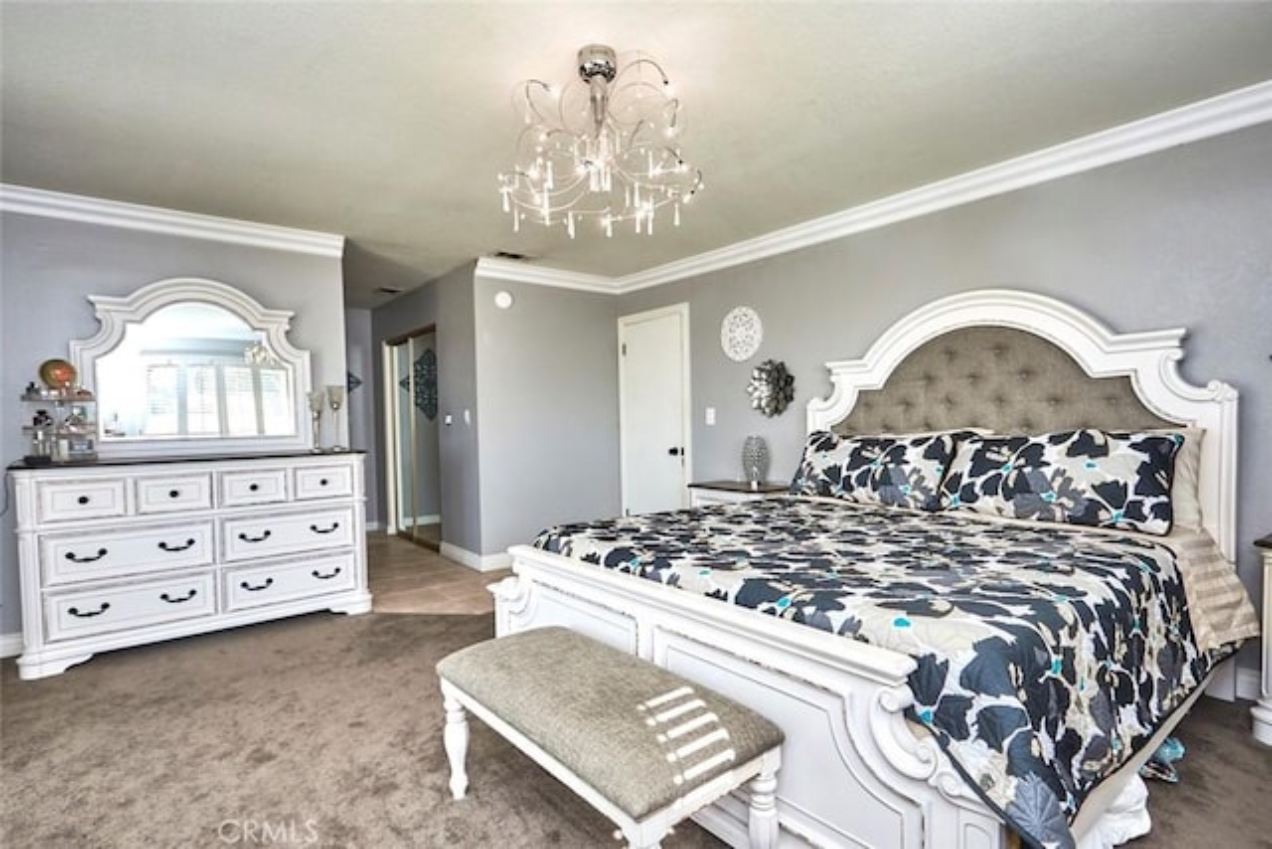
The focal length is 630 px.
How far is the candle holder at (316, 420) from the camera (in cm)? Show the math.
Opposite edges: (316, 390), (316, 450)
Actual span ~ 38.0 cm
Apparent span = 450 - 390 = 60 px
Distance = focal length * actual span / apparent span = 630 * 38.0 / 60 = 399.0 cm
